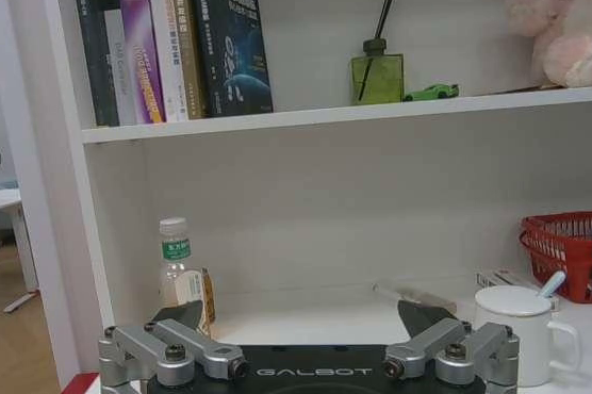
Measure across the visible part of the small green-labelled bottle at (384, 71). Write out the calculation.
True size ≈ 8.8 cm
Edge pixels: (351, 71), (403, 71)
Apparent size = 403 − 351 = 52 px
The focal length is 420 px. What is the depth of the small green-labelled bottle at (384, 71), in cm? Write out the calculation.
Depth = focal length × true size / apparent size = 420 × 8.8 / 52 = 71.1 cm
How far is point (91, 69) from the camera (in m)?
0.60
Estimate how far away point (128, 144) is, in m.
0.67
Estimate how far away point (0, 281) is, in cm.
353.7
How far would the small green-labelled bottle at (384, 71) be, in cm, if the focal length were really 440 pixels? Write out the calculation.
Depth = focal length × true size / apparent size = 440 × 8.8 / 52 = 74.5 cm
